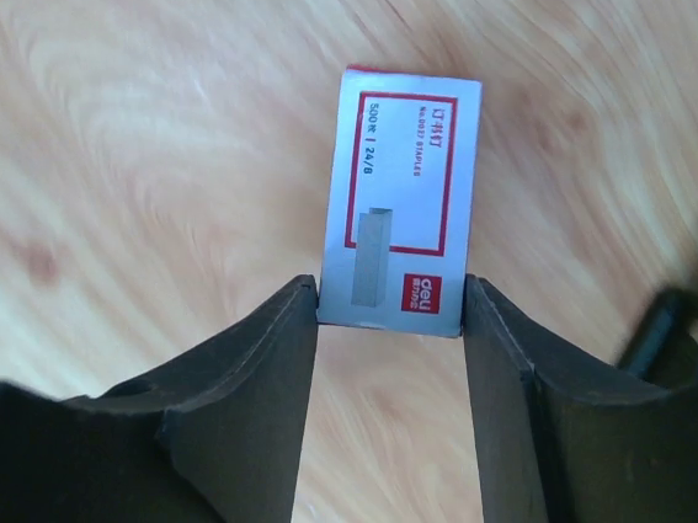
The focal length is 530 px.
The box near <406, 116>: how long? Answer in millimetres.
~70 mm

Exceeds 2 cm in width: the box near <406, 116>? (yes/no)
yes

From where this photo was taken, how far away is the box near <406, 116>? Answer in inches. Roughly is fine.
~6 in

